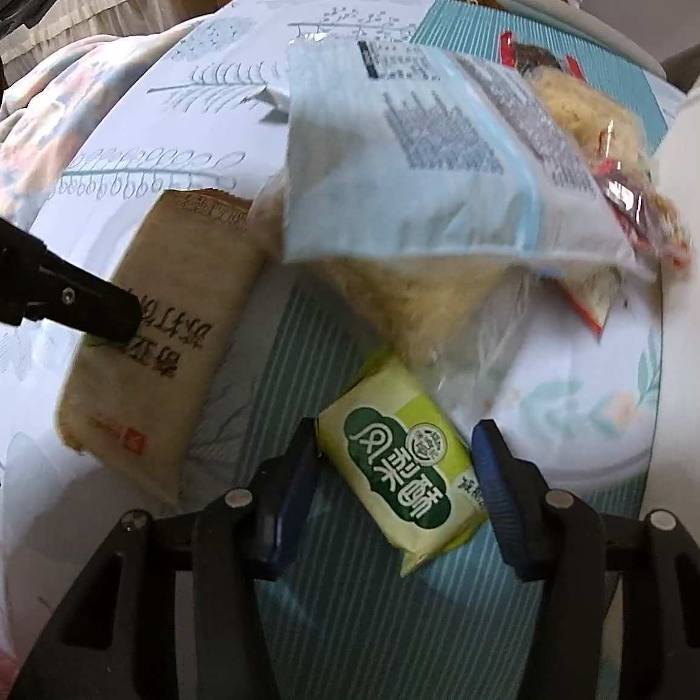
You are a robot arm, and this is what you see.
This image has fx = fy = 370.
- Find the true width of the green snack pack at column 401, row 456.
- 0.039 m
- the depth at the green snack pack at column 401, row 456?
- 0.115 m
